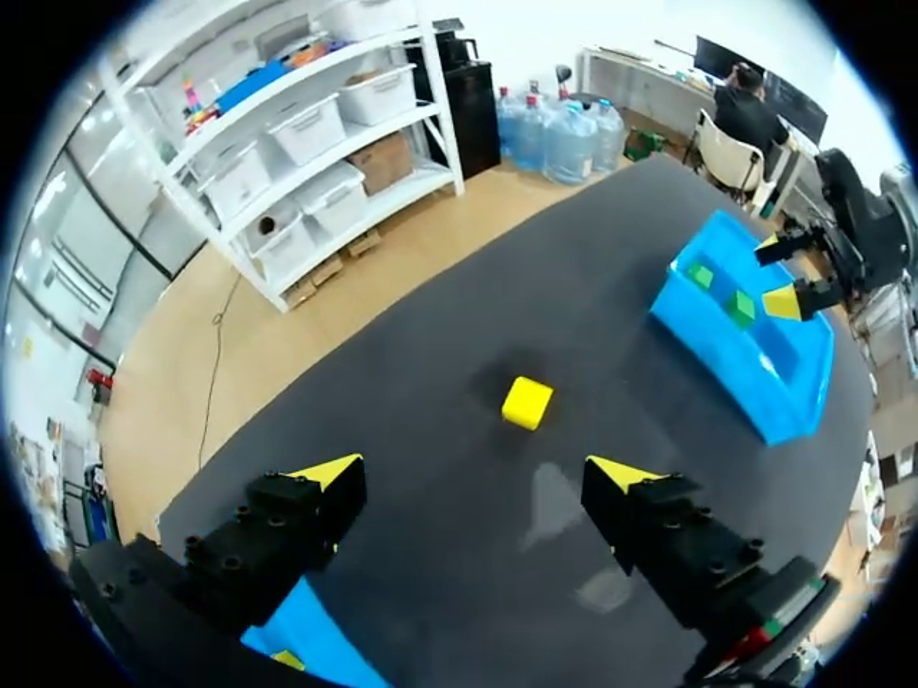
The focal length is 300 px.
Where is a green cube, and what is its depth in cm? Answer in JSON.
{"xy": [699, 273], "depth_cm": 25.7}
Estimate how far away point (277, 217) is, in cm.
99.8
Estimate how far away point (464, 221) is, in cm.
139.8
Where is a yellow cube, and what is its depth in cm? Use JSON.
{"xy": [527, 400], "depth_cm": 23.2}
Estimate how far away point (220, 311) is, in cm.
138.4
